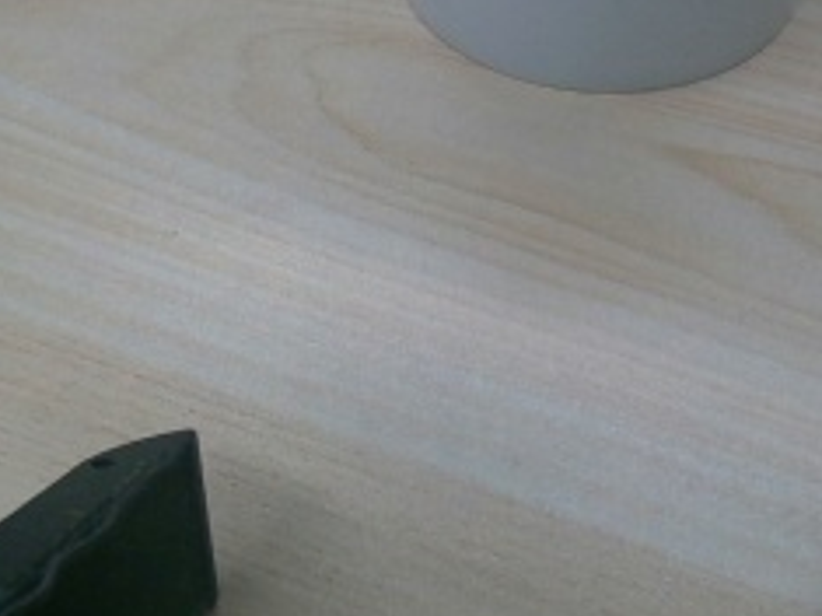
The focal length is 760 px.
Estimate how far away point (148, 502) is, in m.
0.07
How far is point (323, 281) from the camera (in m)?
0.12
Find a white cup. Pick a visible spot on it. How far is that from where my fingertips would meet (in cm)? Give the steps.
Where the fingertips would meet: pixel (566, 453), depth ~ 11.2 cm
White cup: pixel (592, 40), depth ~ 13.2 cm
Ahead = object depth - fingertip depth = 13.2 - 11.2 = 2.0 cm
Right of the fingertips ~ 0.6 cm
Down from the fingertips ~ -7.1 cm
Straight-line distance = sqrt(ahead**2 + right**2 + down**2) = sqrt(2.0**2 + 0.6**2 + (-7.1)**2) = 7.4 cm
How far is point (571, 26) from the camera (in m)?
0.13
